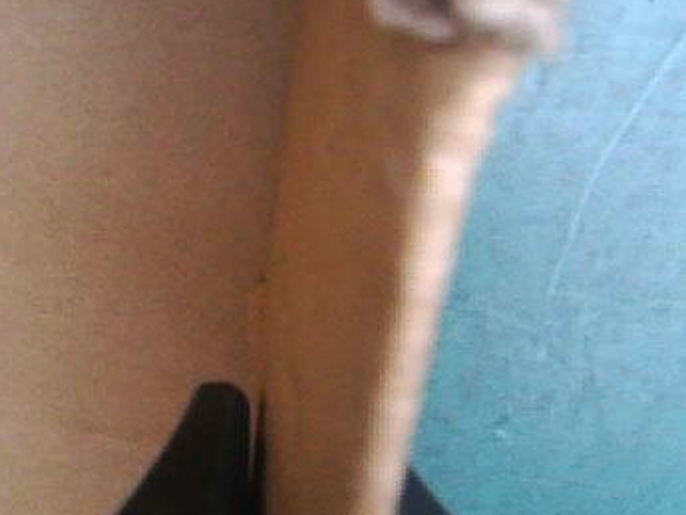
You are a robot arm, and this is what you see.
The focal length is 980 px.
depth of the spot at column 150, row 215	6.5 inches
lens-to-spot at column 225, row 140 distance	6.4 inches
the spot at column 599, row 390 z distance from camera	7.1 inches
